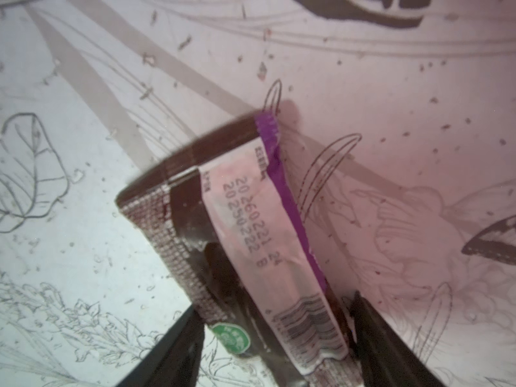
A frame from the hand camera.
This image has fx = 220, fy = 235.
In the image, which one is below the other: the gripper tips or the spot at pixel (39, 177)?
The gripper tips
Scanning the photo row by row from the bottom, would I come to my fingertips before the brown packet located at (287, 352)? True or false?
False
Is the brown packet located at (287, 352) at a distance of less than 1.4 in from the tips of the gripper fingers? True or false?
True
